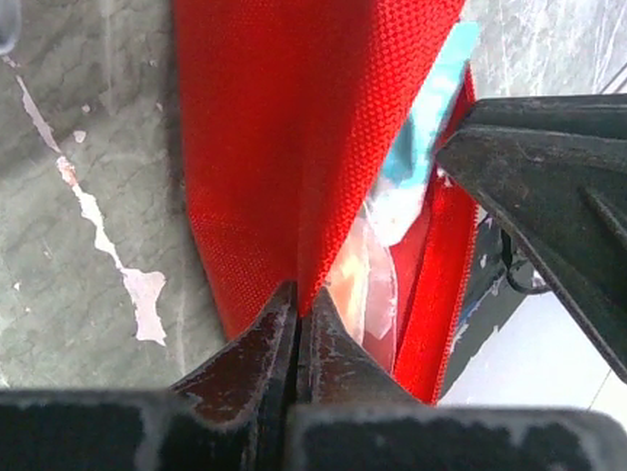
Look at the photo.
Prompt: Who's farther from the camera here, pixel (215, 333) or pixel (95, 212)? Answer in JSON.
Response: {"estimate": "pixel (215, 333)"}

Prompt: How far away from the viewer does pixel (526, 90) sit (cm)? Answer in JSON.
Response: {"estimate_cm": 41.2}

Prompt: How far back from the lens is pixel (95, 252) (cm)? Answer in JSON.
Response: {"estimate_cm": 20.1}

